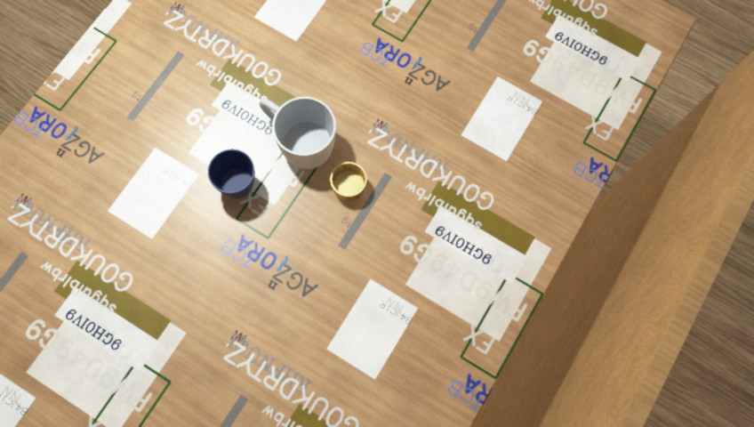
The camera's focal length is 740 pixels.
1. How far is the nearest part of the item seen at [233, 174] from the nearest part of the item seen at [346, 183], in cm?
10.2 centimeters.
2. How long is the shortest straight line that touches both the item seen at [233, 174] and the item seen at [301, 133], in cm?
4.0 centimeters.
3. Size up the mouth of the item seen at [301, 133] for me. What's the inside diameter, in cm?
8.0 centimeters.
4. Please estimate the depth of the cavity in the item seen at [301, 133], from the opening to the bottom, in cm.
6.6 centimeters.
